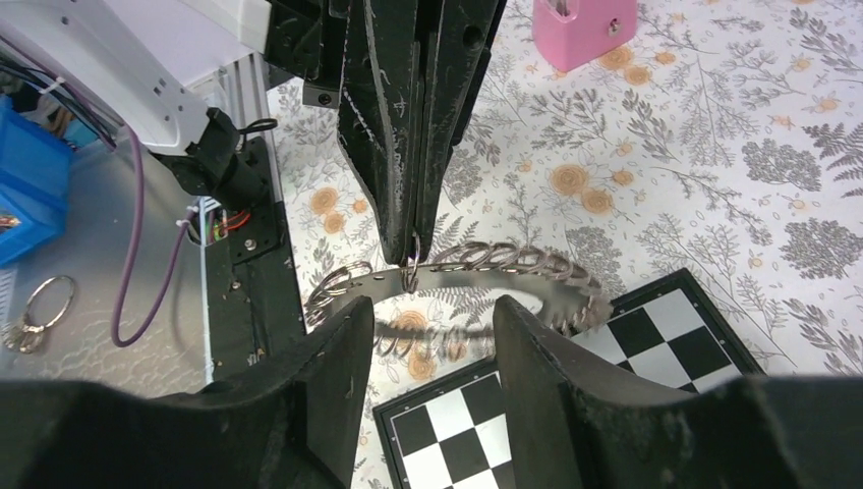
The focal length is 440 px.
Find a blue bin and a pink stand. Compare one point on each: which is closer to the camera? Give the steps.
Blue bin: at (34, 153), depth ≈ 69.6 cm
Pink stand: at (573, 38), depth ≈ 51.2 cm
Depths: 51.2 < 69.6
Closer to the camera: pink stand
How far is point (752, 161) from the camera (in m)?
0.435
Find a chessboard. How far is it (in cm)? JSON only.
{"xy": [667, 338], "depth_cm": 37.1}
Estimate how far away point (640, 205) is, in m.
0.449
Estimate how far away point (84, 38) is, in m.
0.352
